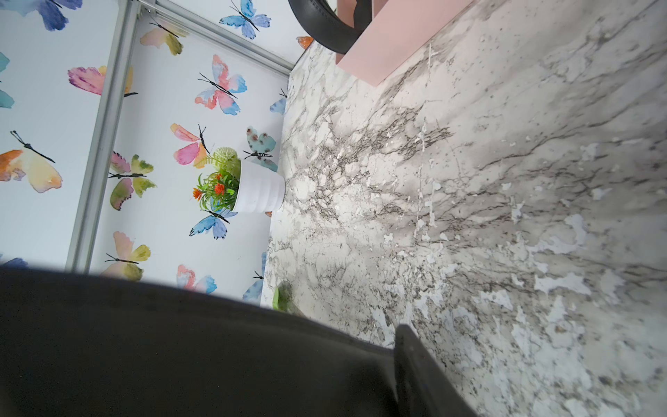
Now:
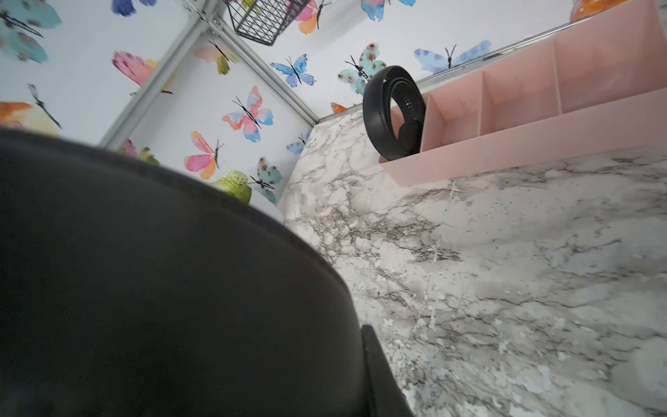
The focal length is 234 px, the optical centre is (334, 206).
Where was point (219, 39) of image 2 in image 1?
[158, 16]
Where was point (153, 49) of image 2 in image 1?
[99, 54]
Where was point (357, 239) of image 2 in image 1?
[346, 166]
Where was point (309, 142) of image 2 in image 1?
[289, 93]
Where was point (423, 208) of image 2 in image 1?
[402, 97]
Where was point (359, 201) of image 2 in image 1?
[340, 127]
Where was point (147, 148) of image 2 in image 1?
[136, 155]
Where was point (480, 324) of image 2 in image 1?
[485, 198]
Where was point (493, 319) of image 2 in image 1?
[500, 185]
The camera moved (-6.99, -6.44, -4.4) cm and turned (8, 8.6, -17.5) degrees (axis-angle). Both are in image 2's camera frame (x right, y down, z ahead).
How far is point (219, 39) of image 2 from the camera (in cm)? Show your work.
Same point in image 1: (158, 16)
Lens distortion: small, but non-square pixels can throw off triangulation
Depth ≈ 61.9 cm
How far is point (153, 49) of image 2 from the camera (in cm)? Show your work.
Same point in image 1: (99, 54)
Lens distortion: small, but non-square pixels can throw off triangulation
Depth ≈ 53.3 cm
